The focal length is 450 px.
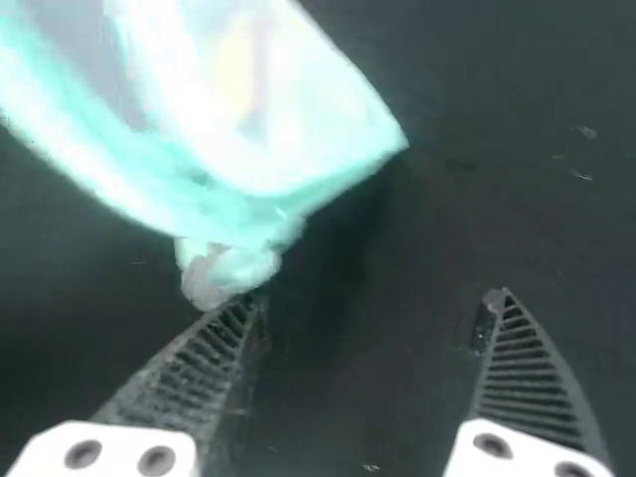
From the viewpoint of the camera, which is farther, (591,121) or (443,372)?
(591,121)

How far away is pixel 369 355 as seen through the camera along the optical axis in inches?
8.54

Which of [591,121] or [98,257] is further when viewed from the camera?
[591,121]

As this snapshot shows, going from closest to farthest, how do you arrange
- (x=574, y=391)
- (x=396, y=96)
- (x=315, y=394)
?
(x=574, y=391) < (x=315, y=394) < (x=396, y=96)

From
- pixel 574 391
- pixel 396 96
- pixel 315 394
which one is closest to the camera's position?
pixel 574 391

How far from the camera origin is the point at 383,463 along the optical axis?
19.9 centimetres

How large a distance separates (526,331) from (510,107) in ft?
0.730

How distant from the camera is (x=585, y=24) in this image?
336mm

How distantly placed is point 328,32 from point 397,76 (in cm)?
5.3

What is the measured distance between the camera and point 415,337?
0.735ft

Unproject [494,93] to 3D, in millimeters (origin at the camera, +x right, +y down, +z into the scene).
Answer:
(118, -89, 294)

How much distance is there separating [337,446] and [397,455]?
2.7cm

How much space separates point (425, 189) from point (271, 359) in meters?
0.127

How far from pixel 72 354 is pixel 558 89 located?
1.071 feet

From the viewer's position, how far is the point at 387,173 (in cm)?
25.7

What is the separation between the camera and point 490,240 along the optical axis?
25.1cm

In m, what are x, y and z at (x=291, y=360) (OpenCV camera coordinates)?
(-0.010, 0.060, 0.211)

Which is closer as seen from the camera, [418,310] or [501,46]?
[418,310]

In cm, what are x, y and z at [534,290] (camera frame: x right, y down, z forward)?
(11.9, 3.2, 24.3)

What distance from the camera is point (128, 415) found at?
0.272 feet

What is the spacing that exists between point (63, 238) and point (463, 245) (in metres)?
0.202

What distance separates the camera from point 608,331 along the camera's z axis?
241 mm

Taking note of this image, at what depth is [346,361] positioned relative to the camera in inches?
8.43
